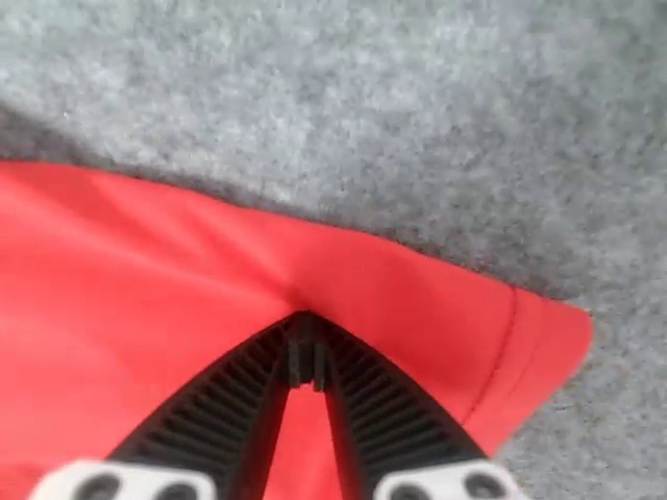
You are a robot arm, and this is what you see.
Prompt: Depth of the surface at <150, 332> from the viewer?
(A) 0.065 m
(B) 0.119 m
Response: B

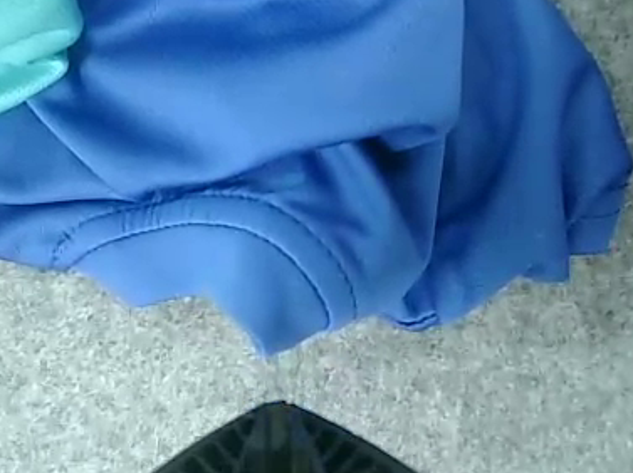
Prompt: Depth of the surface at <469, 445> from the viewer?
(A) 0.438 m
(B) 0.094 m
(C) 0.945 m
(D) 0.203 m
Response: D

